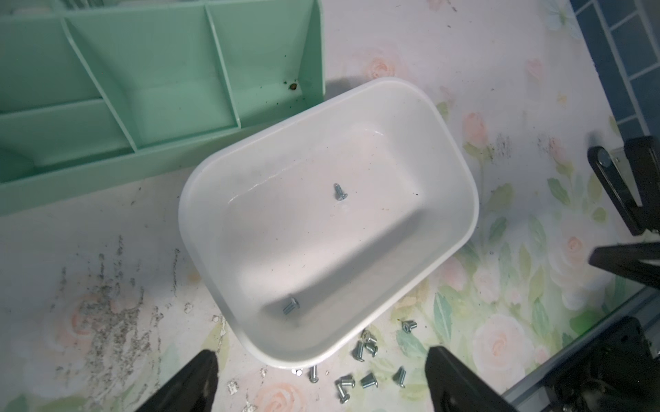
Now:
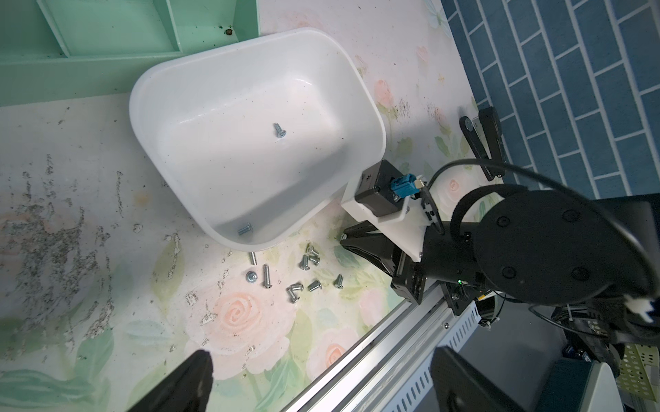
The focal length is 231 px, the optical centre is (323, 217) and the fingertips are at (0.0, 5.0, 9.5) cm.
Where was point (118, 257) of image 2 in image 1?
[168, 338]
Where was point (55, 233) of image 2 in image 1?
[118, 313]
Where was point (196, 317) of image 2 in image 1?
[235, 408]
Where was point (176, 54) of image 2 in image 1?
[235, 131]
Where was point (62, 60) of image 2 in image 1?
[131, 155]
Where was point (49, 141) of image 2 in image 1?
[122, 222]
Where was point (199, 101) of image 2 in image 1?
[255, 172]
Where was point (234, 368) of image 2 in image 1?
out of view
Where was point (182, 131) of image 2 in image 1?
[236, 205]
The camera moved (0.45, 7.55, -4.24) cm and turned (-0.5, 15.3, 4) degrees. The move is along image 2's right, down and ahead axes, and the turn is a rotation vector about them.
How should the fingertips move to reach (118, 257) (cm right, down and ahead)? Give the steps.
In image 1: (168, 338)
Lens distortion: small
Corrected for the turn = (168, 338) rotated by (0.5, -15.3, -4) degrees = (70, 382)
Parallax in y = 382 − 257 = 125 px
Pixels from centre = 382 − 217 = 165 px
Depth = (focal length × move down − pixels from centre × move ahead) ÷ parallax = (231 × 7.55 − 165 × (-4.24)) ÷ 125 = (1744.05 − (-699.6)) ÷ 125 = 2443.65 ÷ 125 = 19.5 cm
Right of the camera ≈ -17.4 cm
Down from the camera ≈ 3.1 cm
From the fingertips = (right, down, depth) − fingertips = (-17.4, 3.1, 19.5) − (0.0, 5.0, 9.5) = (-17.4, -1.9, 10.0) cm
Between the fingers? no
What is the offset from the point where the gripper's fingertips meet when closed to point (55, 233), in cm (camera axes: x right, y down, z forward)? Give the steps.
In image 1: (118, 313)
Lens distortion: small
Corrected for the turn = (118, 313) rotated by (0.5, -15.3, -4) degrees = (-18, 366)
Parallax in y = 366 − 233 = 133 px
Pixels from centre = 366 − 217 = 149 px
Depth = (focal length × move down − pixels from centre × move ahead) ÷ parallax = (231 × 7.55 − 149 × (-4.24)) ÷ 133 = (1744.05 − (-631.76)) ÷ 133 = 2375.81 ÷ 133 = 17.9 cm
Right of the camera ≈ -20.8 cm
Down from the camera ≈ 1.0 cm
From the fingertips = (right, down, depth) − fingertips = (-20.8, 1.0, 17.9) − (0.0, 5.0, 9.5) = (-20.8, -4.0, 8.4) cm
Between the fingers? no
